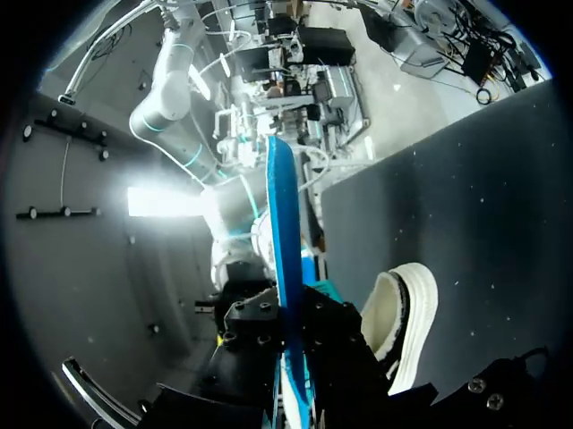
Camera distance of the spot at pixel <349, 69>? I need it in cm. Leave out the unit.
141.6
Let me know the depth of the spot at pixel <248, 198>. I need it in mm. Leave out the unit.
345
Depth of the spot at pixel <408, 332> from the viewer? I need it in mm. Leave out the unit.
147
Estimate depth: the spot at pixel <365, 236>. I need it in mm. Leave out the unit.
348
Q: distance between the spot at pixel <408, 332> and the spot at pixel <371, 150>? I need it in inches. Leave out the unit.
69.7
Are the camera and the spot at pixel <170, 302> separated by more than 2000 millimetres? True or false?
true
